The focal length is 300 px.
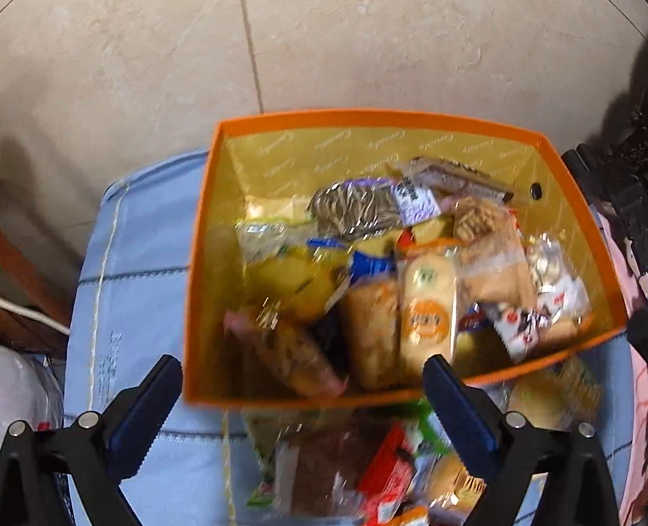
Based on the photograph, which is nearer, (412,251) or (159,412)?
(159,412)

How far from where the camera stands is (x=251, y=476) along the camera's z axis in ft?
0.620

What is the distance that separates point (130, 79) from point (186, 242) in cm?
19.4

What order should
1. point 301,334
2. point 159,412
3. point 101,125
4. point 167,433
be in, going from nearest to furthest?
point 159,412 → point 301,334 → point 167,433 → point 101,125

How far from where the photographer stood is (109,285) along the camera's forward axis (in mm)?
262

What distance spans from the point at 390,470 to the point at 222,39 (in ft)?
1.190

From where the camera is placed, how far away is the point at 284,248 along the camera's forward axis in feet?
0.637

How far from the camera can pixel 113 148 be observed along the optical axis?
0.284 meters

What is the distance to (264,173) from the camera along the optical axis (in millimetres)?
273

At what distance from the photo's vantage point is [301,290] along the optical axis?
0.182m

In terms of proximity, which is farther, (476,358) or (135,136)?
(135,136)

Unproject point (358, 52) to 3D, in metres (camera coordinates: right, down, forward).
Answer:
(0.036, -0.202, 0.231)

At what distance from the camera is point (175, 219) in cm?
30.0

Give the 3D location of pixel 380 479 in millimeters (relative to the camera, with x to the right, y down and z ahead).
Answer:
(37, 128, 140)

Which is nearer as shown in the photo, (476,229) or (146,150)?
(476,229)

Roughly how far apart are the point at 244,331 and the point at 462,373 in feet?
0.610

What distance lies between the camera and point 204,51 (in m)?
0.209

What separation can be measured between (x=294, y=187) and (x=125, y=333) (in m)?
0.229

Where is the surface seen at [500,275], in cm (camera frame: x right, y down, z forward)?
(12.4, 0.8, 18.0)

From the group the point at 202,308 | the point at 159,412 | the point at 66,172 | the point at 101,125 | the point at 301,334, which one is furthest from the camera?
the point at 66,172

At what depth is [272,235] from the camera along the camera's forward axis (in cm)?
26.2

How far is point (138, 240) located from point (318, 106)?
9.83 inches

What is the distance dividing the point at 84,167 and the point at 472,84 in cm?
50.3
